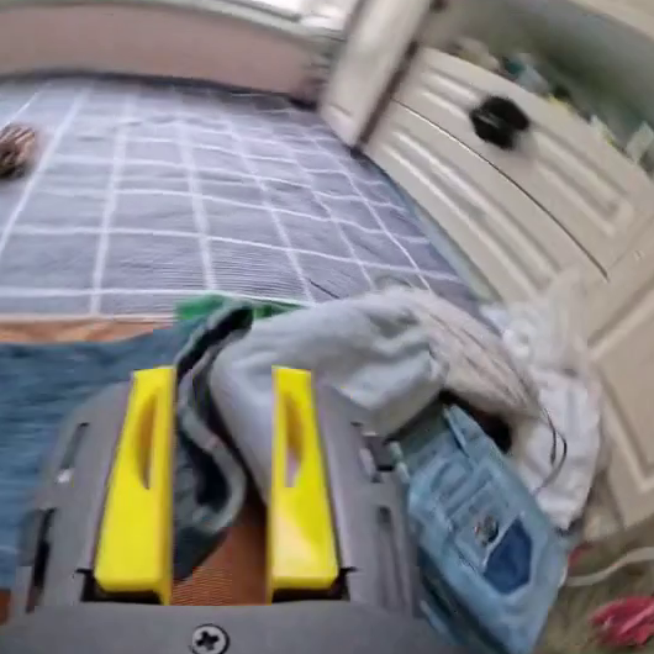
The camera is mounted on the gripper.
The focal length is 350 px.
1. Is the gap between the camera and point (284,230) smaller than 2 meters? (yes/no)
Yes.
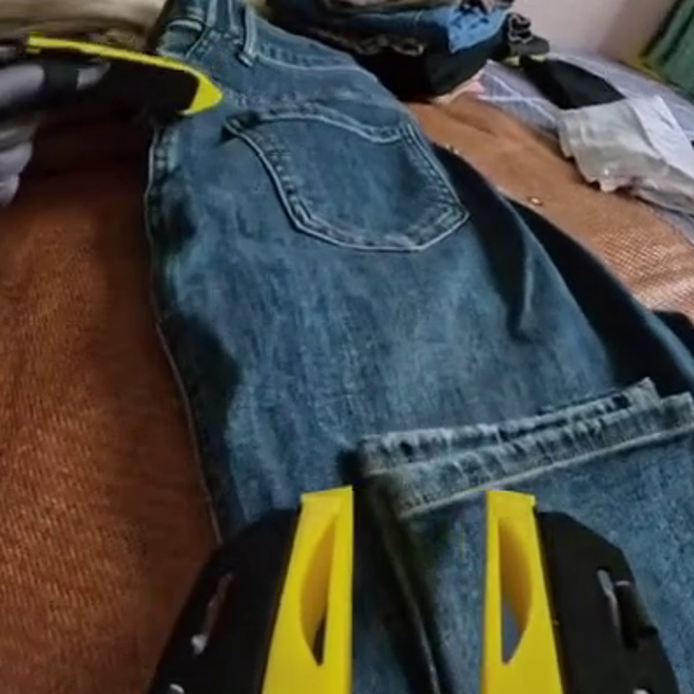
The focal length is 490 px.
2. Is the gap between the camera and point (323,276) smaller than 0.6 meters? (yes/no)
Yes.
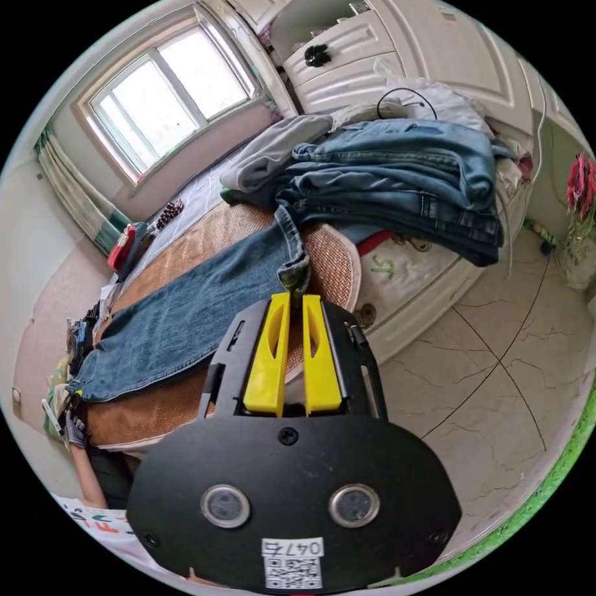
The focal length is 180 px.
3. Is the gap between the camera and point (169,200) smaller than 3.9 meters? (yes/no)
Yes.
